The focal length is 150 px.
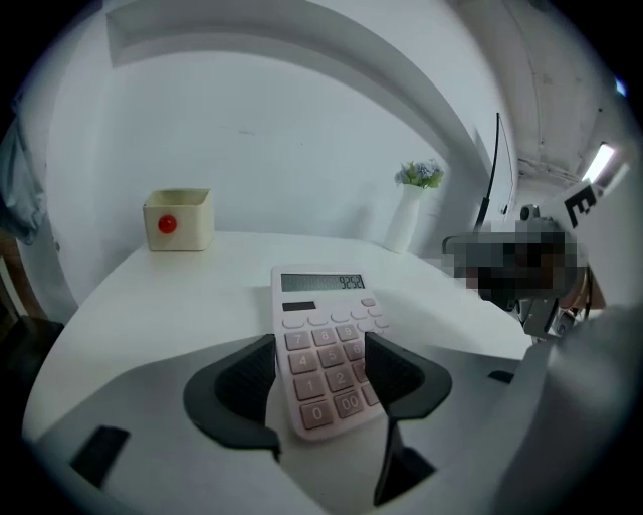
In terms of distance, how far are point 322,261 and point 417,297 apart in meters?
0.211

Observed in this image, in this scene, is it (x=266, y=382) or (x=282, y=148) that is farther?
(x=282, y=148)

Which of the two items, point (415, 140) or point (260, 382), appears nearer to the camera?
point (260, 382)

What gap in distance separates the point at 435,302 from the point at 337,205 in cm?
46.6

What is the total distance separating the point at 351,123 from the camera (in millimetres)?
450

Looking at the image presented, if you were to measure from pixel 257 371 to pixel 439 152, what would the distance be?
118.8cm

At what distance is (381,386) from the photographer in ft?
0.225

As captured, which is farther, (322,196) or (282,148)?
(322,196)

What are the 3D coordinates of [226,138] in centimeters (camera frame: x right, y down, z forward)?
(-28.1, -35.3, 33.5)

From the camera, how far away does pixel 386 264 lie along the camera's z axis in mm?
402

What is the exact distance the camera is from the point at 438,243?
1.052 meters

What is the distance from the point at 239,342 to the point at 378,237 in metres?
0.738

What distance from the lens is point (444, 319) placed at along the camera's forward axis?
0.209 meters

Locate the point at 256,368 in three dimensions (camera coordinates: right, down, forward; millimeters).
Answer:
(-35, 60, 67)

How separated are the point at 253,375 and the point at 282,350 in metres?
0.041

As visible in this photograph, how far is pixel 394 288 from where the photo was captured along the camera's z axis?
0.280 metres

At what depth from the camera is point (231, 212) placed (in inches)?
17.23

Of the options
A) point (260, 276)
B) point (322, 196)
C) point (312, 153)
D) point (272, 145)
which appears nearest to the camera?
point (260, 276)

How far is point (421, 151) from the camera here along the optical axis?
61.9cm

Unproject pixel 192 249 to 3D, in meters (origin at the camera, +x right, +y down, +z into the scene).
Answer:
(-0.240, -0.014, 0.231)

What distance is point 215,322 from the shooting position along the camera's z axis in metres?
0.133

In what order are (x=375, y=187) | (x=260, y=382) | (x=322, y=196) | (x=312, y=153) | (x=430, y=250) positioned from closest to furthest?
1. (x=260, y=382)
2. (x=312, y=153)
3. (x=322, y=196)
4. (x=375, y=187)
5. (x=430, y=250)

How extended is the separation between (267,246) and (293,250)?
0.061m
